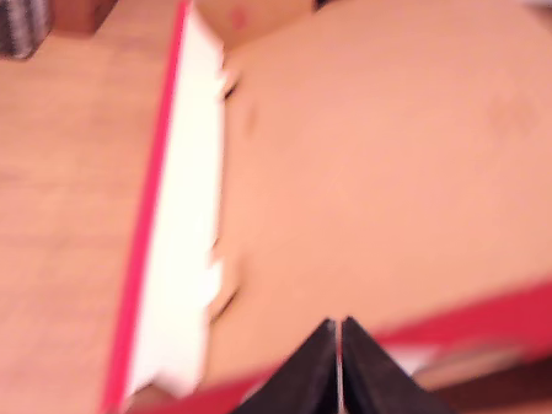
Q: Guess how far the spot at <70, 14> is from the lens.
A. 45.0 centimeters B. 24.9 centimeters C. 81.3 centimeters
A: A. 45.0 centimeters
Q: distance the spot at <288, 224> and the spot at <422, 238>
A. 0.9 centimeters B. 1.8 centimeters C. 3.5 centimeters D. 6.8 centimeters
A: D. 6.8 centimeters
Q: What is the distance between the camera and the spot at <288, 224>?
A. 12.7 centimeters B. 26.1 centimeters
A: B. 26.1 centimeters
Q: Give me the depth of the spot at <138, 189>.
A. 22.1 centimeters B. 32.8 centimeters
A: B. 32.8 centimeters
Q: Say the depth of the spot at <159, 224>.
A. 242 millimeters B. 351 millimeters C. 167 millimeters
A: A. 242 millimeters
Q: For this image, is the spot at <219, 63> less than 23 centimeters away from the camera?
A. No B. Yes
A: A. No
